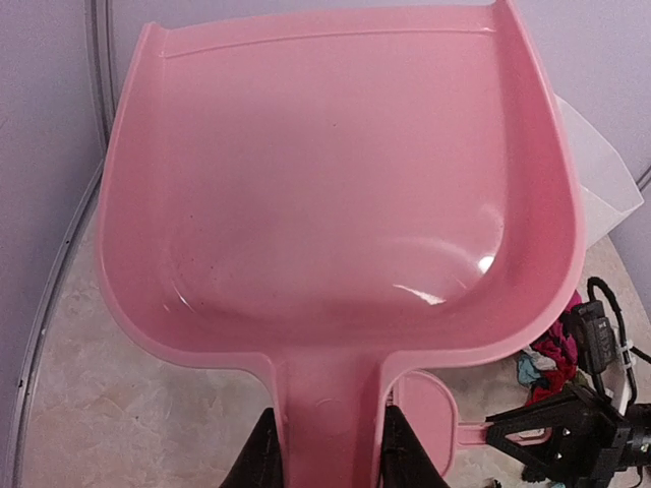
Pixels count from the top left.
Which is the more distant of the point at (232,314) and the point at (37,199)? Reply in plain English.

It would be the point at (37,199).

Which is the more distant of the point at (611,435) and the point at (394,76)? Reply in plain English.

It would be the point at (611,435).

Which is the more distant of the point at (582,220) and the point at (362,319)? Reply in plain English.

It would be the point at (362,319).

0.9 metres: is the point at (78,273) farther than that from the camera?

no

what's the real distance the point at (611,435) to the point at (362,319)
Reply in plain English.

Close to 0.235 metres.

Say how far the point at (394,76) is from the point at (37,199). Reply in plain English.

Roughly 0.440 metres in a straight line.

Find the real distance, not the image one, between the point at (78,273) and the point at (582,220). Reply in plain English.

Somewhere around 0.469 metres.

